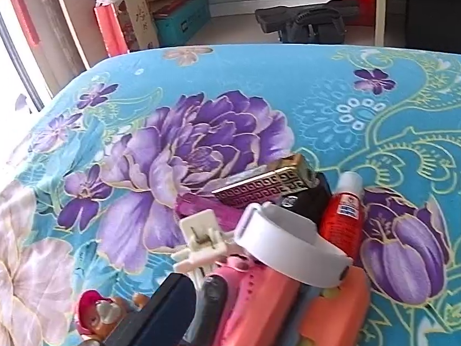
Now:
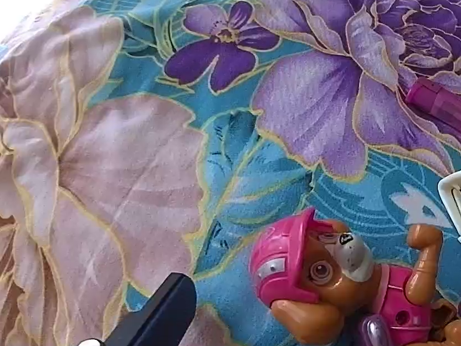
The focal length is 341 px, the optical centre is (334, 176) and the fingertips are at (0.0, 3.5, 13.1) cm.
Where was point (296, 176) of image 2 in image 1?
[111, 275]
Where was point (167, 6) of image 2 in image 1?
[57, 176]
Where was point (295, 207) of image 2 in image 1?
[109, 292]
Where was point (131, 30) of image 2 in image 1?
[39, 197]
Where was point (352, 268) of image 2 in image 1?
[104, 316]
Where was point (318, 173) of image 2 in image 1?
[121, 272]
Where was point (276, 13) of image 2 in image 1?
[112, 168]
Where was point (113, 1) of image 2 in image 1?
[30, 174]
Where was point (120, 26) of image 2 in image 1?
[33, 196]
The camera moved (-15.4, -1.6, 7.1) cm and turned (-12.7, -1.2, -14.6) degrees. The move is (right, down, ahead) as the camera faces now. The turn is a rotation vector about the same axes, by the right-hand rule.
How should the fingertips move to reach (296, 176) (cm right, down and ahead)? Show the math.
In image 1: (111, 275)
Lens distortion: too large to triangulate
Estimated depth ≈ 14.7 cm
Right of the camera = (x − centre x) × depth ÷ focal length = (296 − 334) × 14.7 ÷ 341 = -1.6 cm
Down from the camera = (y − centre y) × depth ÷ focal length = (176 − 176) × 14.7 ÷ 341 = 0.0 cm
Offset = (right, down, depth) − fingertips = (-1.6, 0.0, 14.7) − (0.0, 3.5, 13.1) = (-1.6, -3.5, 1.6) cm
Between the fingers? no
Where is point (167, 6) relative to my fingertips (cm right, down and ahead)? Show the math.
In image 1: (57, 176)
Lens distortion: too large to triangulate
Estimated depth ≈ 18.8 cm
Right of the camera ≈ -11.2 cm
Down from the camera ≈ -11.4 cm
Offset = (right, down, depth) − fingertips = (-11.2, -11.4, 18.8) − (0.0, 3.5, 13.1) = (-11.2, -14.9, 5.7) cm
Between the fingers? no
